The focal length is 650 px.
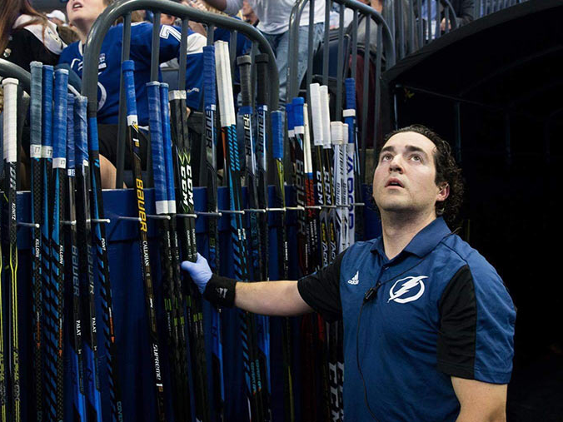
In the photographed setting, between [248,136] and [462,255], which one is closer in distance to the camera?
[462,255]

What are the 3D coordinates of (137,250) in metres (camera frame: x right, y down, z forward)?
(-0.62, 0.17, 2.79)

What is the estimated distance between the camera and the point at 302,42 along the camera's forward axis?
4.98 metres

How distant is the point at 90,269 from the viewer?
241 centimetres

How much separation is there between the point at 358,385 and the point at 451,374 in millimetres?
473

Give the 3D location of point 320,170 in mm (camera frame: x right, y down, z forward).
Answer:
(221, -233, 3698)

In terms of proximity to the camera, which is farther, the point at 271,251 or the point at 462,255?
the point at 271,251

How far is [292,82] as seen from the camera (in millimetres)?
3801

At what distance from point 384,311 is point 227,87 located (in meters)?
1.25

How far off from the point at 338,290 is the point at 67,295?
1145 millimetres

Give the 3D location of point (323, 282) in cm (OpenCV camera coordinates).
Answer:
(19, 32, 292)

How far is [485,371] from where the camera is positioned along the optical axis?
2167mm

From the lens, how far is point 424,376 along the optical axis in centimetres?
233

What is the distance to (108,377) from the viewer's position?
2.63m

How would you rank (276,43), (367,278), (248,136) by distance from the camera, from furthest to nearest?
(276,43) → (248,136) → (367,278)

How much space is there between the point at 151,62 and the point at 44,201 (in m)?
1.03

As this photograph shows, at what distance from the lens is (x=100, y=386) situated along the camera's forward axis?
8.46 feet

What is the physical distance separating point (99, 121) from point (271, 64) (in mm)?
958

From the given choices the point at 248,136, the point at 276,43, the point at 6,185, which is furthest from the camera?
the point at 276,43

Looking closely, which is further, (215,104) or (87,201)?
(215,104)

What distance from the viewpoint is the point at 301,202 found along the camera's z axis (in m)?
3.61

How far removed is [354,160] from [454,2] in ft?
12.6

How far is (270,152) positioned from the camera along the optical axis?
352cm
